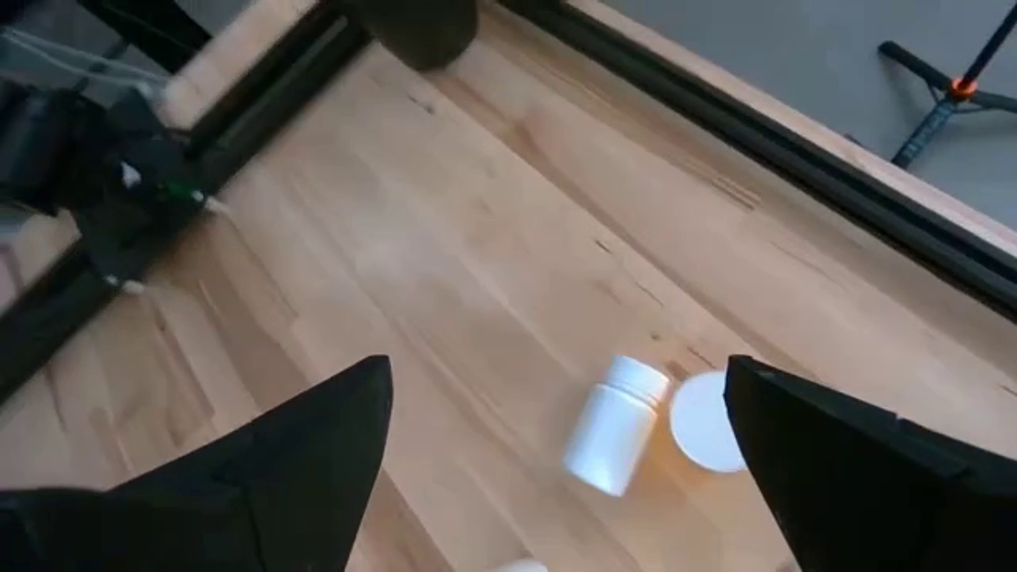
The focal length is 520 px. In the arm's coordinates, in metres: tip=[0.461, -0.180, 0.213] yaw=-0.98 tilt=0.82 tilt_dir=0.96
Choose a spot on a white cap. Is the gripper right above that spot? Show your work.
White cap: at (709, 420)
Spot straight below the gripper: (671, 451)
Error right in the image: about 0.024 m
Error up in the image: about 0.008 m
Image right, in the arm's axes = (cos(yaw), sin(yaw)) = (cos(-0.98), sin(-0.98)) = (0.557, -0.830)
Image up, in the arm's axes = (-sin(yaw), cos(yaw)) = (0.830, 0.557)
Move = error right * image right + error up * image up = 0.024 * (0.557, -0.830) + 0.008 * (0.830, 0.557) = (0.020, -0.015) m
Target = tip + move = (0.461, -0.180) + (0.020, -0.015) = (0.481, -0.195) m
Distance to move = sqrt(0.020^2 + (-0.015)^2) = 0.025 m
Lined up (within 0.02 m)? 0.025 >= 0.02, so no
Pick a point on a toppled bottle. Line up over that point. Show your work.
Toppled bottle: at (617, 421)
Spot straight below the gripper: (671, 451)
Error right in the image: about -0.023 m
Error up in the image: about 0.013 m
Image right, in the arm's axes = (cos(yaw), sin(yaw)) = (cos(-0.98), sin(-0.98)) = (0.557, -0.830)
Image up, in the arm's axes = (-sin(yaw), cos(yaw)) = (0.830, 0.557)
Move = error right * image right + error up * image up = -0.023 * (0.557, -0.830) + 0.013 * (0.830, 0.557) = (-0.002, 0.026) m
Target = tip + move = (0.461, -0.180) + (-0.002, 0.026) = (0.459, -0.154) m
Distance to move = sqrt((-0.002)^2 + 0.026^2) = 0.026 m
Already lined up (within 0.02 m)? 0.026 >= 0.02, so no
